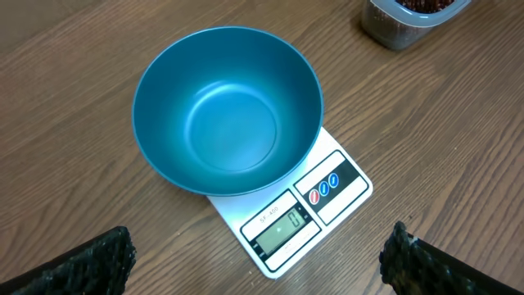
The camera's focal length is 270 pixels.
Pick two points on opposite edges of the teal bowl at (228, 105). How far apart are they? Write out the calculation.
Physical size ≈ 16.6 cm
Opposite edges: (133, 111), (322, 111)
Size in pixels = 322 − 133 = 189 px
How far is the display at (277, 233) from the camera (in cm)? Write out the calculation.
Physical size ≈ 5.2 cm
Opposite edges: (261, 247), (300, 214)
Size in pixels = √((300 − 261)² + (247 − 214)²) = 51 px
Depth = focal length × physical size ÷ size in pixels = 270 × 5.2 ÷ 51 = 27.5 cm
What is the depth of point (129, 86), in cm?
35.7
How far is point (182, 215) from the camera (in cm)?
29.6
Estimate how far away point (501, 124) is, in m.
0.34
